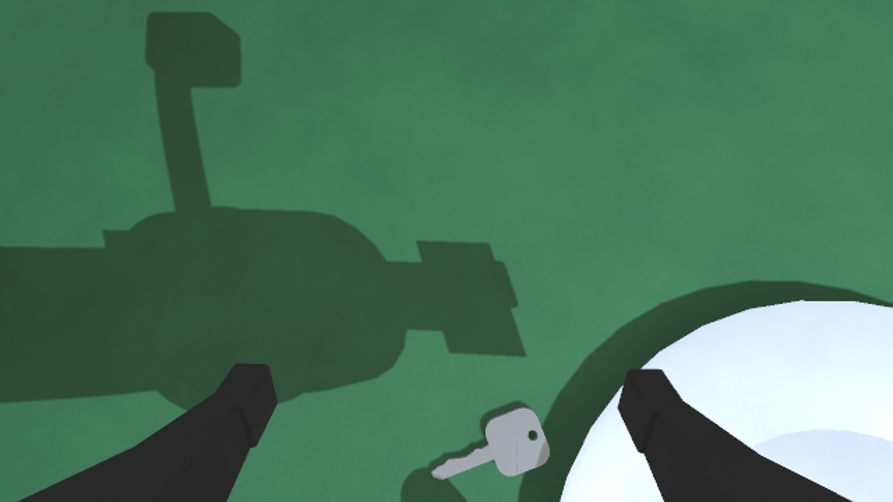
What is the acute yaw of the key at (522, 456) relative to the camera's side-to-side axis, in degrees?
20
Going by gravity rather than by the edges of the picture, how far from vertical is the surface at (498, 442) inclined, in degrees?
90
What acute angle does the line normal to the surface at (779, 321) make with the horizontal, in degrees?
80
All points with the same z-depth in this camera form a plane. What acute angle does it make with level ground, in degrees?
15
